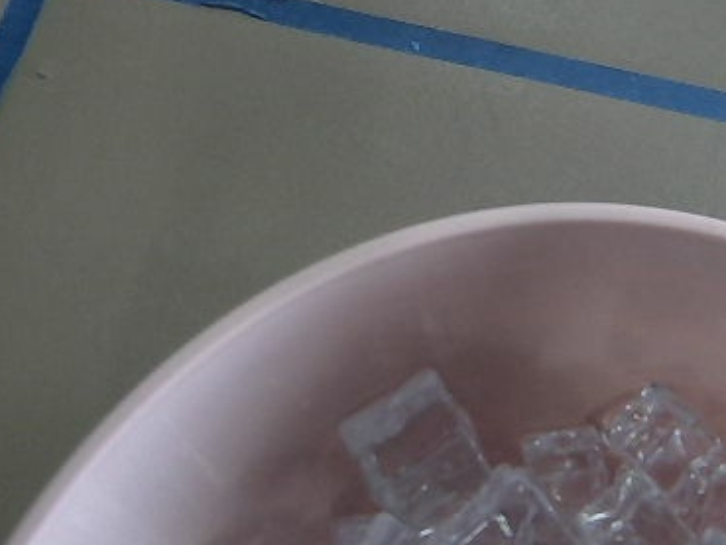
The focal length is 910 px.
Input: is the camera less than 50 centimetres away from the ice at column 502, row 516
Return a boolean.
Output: True
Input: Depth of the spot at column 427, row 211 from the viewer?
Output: Approximately 25.8 centimetres.
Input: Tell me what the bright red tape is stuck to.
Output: The tape is blue, on a grey-green surface.
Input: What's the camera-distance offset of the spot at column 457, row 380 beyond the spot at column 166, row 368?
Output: Approximately 5.6 centimetres.
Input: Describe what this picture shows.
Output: A pale pink bowl holding clear, ice-like cubes sits on a grey-green surface marked with strips of blue tape.
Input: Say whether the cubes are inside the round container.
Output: Yes, the cubes are inside the round container.
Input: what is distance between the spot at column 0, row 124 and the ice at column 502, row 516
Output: Approximately 17.3 centimetres.
